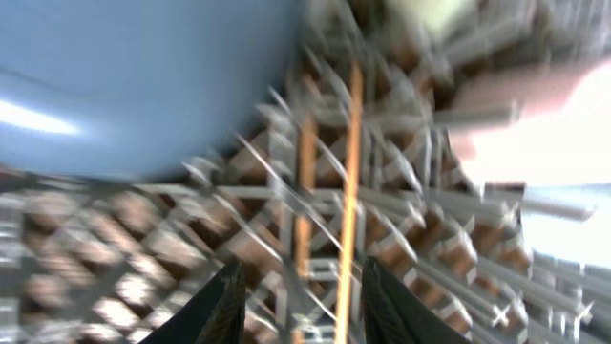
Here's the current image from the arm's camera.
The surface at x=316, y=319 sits 0.23 m from the camera.
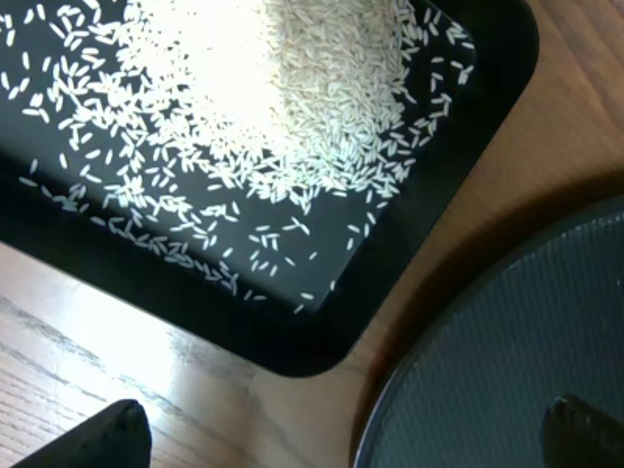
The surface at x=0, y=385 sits 0.26 m from the camera.
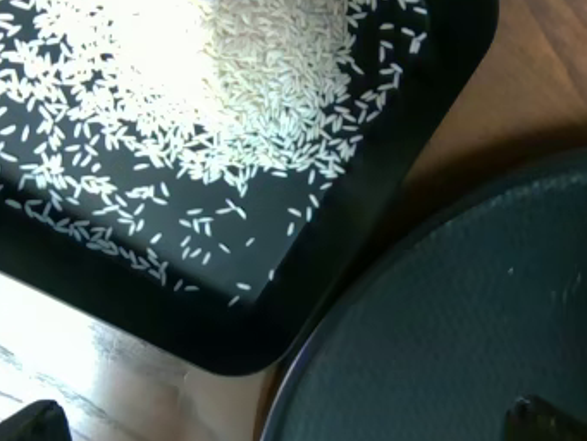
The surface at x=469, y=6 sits 0.22 m from the camera.
